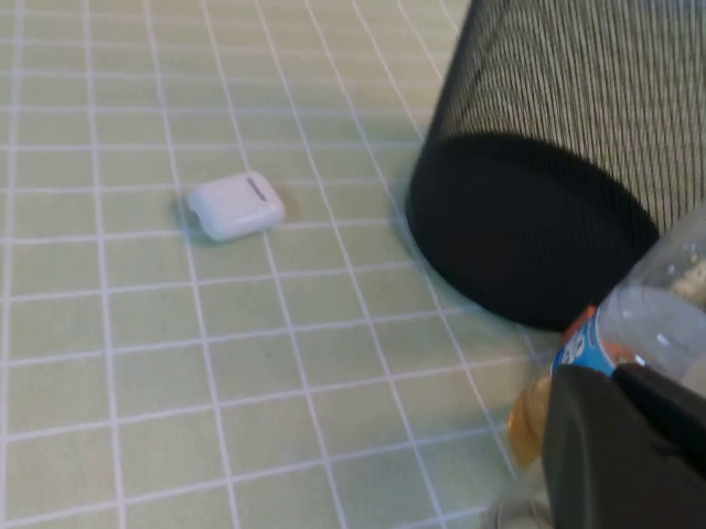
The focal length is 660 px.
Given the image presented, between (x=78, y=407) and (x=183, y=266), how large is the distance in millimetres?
103

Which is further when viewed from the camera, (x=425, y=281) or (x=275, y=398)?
(x=425, y=281)

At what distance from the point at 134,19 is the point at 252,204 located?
243mm

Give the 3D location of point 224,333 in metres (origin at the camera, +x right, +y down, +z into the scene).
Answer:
(-0.069, 0.033, 0.370)

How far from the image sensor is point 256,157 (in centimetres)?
47.1

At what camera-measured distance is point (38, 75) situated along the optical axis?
18.81 inches

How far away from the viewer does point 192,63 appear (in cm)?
52.6

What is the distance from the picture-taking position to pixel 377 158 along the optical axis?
1.638ft

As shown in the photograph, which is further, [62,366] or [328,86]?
[328,86]

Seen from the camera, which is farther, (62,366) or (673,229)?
(62,366)

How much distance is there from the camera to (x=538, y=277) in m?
0.407

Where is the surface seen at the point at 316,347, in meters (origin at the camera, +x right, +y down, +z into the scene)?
(-0.019, 0.042, 0.377)

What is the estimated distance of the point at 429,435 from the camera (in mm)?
355

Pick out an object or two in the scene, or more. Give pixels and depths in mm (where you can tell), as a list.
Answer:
- blue-label bottle (650,319): 253 mm
- wastebasket (574,133)

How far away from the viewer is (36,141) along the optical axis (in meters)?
0.436

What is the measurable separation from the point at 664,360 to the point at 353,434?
15.8cm

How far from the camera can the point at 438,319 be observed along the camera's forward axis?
40.9 centimetres

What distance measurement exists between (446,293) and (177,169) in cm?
19.6
